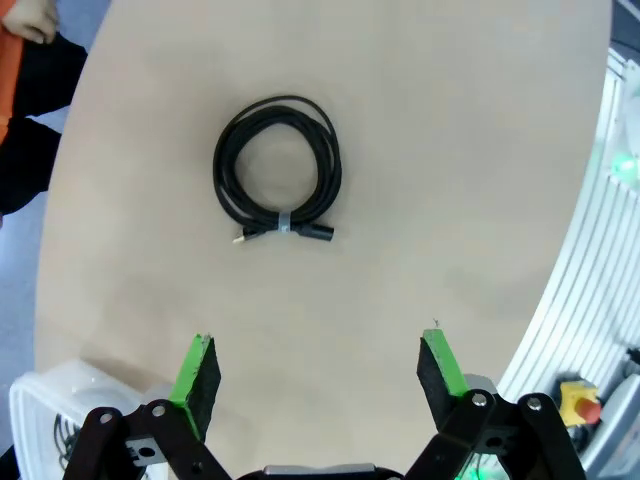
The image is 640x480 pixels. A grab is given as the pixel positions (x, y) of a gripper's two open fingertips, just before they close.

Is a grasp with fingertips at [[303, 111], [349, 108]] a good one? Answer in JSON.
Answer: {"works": false, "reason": "finger_hits_object"}

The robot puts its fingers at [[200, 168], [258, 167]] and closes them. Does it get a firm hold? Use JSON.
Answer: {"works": true}

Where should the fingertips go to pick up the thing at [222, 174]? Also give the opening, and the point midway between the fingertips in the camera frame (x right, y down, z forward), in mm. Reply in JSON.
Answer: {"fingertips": [[305, 166], [351, 164]], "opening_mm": 44, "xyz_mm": [9, -78, 342]}

